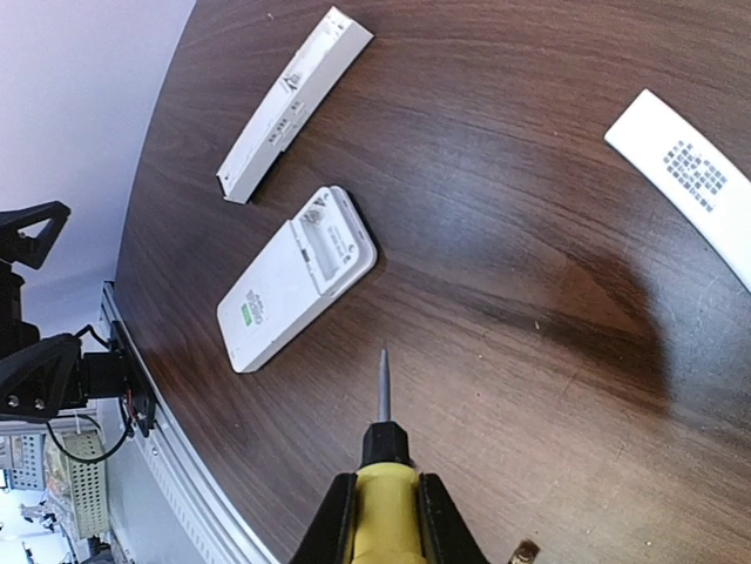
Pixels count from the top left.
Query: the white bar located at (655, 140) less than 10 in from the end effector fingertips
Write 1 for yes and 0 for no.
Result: 1
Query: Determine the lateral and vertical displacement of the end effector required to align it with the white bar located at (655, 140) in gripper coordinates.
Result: right by 4.0 in, up by 3.4 in
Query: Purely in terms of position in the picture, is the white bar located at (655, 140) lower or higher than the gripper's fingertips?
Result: higher
